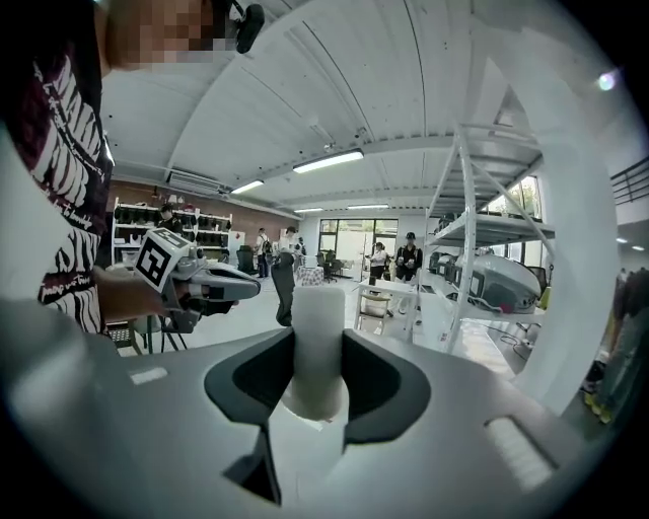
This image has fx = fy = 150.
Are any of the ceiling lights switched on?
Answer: Yes, they're on.
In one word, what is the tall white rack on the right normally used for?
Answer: Storage
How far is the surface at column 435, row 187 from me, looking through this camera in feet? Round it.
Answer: 10 ft
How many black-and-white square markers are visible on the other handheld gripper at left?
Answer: At least one.
